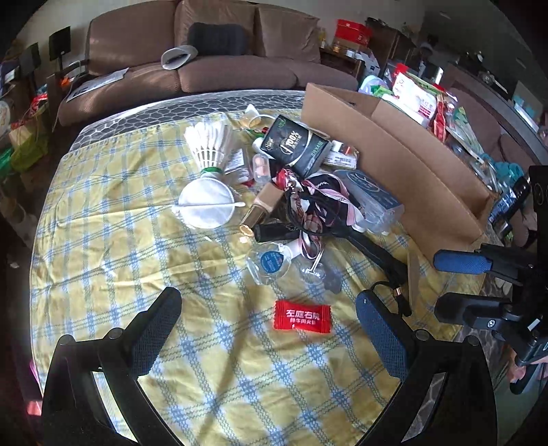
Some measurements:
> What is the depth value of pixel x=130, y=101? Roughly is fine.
64 cm
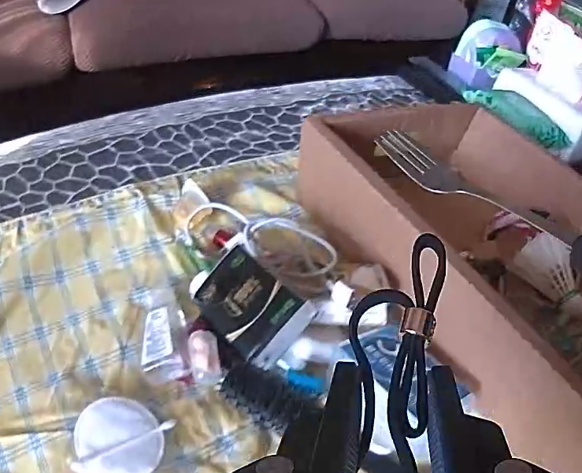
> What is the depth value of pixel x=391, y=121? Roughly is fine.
47 cm
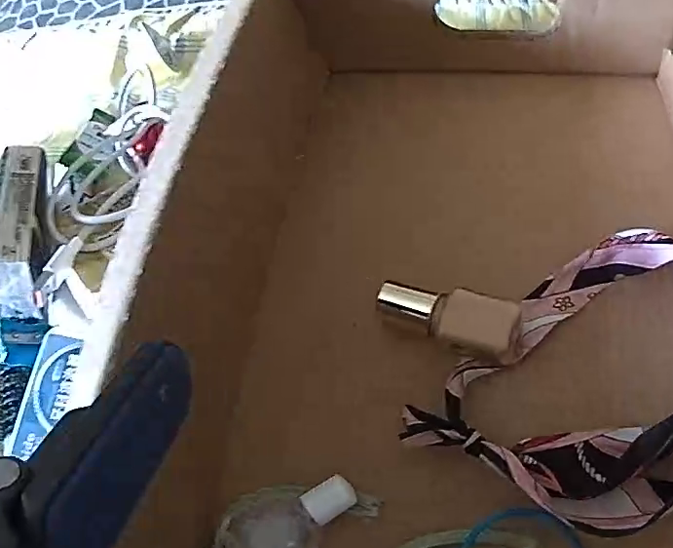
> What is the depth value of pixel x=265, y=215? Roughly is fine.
28 cm
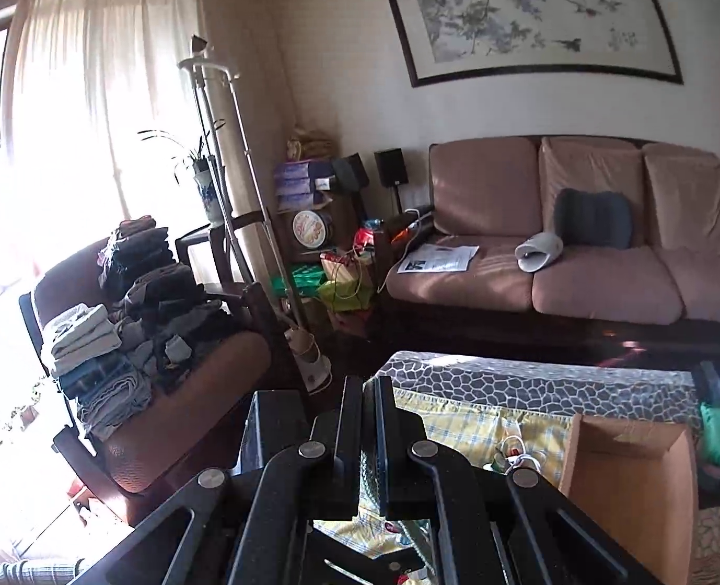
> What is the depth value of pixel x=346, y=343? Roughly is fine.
173 cm
